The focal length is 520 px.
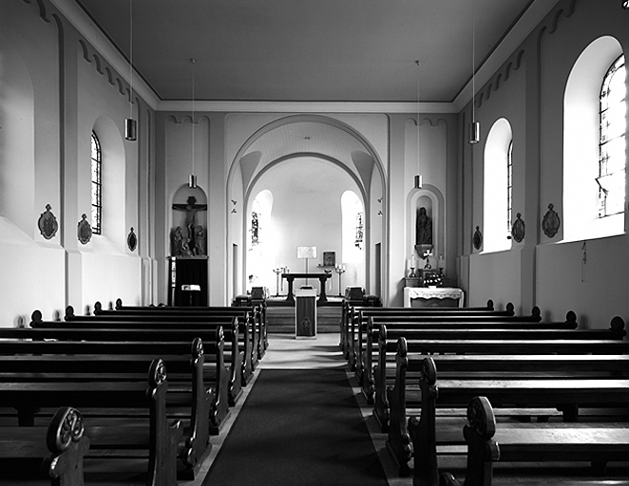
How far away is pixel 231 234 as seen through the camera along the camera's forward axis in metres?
13.1

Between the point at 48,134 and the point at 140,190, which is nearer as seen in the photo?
the point at 48,134

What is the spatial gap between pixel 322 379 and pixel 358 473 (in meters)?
3.30

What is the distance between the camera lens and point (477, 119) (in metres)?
11.4

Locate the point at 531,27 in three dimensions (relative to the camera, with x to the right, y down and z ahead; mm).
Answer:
(3515, -3500, 8445)

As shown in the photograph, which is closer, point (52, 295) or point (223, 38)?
point (52, 295)

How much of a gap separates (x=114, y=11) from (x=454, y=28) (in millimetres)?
5549

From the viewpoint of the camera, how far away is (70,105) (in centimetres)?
816

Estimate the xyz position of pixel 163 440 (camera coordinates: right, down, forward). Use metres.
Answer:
(-0.87, 1.15, 3.03)

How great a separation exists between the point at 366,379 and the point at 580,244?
3337 mm

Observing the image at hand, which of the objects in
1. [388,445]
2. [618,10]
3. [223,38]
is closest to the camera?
[388,445]

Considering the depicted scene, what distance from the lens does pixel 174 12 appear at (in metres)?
8.19

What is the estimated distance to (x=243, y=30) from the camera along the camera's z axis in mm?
8828

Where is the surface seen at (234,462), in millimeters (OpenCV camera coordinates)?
(-618, 1693, 4016)

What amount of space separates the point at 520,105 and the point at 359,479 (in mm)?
7459

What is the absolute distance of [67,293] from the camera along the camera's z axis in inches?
309

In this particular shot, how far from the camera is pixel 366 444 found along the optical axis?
4473 mm

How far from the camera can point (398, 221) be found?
1270 cm

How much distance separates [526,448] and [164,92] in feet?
38.1

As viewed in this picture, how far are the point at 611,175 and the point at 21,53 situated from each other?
7962 millimetres

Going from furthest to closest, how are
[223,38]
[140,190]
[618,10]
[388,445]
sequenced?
[140,190] → [223,38] → [618,10] → [388,445]

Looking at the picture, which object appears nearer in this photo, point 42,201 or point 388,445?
point 388,445

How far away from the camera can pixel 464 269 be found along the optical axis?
1209 centimetres
